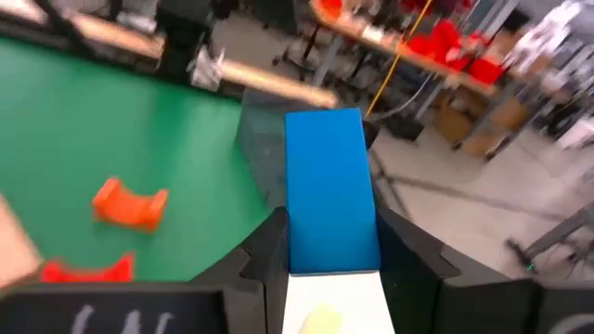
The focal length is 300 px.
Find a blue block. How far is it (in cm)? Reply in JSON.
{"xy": [332, 231], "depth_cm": 10.4}
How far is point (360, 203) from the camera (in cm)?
10.6
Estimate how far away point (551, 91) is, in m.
3.03
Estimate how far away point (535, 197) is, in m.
3.35
